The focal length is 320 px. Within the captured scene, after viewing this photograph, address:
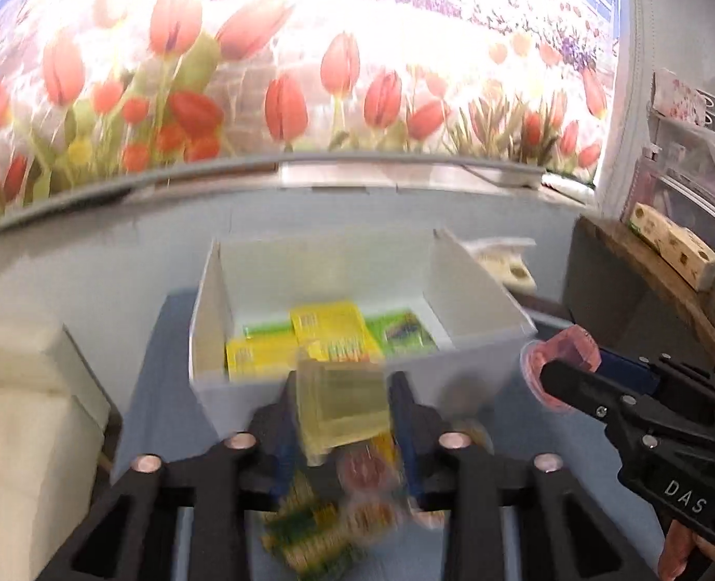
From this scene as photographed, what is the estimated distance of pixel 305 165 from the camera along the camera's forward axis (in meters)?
0.571

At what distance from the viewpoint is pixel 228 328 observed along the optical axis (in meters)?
0.368

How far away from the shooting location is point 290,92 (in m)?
0.379

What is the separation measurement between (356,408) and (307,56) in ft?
1.463

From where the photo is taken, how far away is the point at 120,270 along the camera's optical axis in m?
0.485

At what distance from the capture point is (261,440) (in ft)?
0.259

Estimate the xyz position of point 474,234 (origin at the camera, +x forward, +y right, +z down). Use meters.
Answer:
(0.593, 0.231, -0.111)

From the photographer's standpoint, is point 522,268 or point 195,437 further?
point 522,268

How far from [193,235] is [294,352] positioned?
304mm

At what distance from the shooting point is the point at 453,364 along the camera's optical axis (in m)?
0.243

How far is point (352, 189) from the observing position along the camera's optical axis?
502mm

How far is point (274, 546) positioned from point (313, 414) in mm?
193

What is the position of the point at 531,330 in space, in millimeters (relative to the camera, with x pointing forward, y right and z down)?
(253, 155, 35)

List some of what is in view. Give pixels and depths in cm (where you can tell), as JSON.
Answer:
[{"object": "white box", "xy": [477, 295], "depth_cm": 34.3}, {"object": "wooden shelf", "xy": [664, 260]}, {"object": "white sofa", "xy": [4, 405]}, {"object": "yellow jelly cup", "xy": [346, 403], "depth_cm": 10.2}, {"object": "pink cup", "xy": [560, 354]}]

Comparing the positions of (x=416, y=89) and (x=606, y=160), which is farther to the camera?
(x=606, y=160)

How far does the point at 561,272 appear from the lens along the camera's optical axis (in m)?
0.709

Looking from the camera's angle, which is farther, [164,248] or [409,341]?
[164,248]

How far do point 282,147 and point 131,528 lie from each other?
0.471m
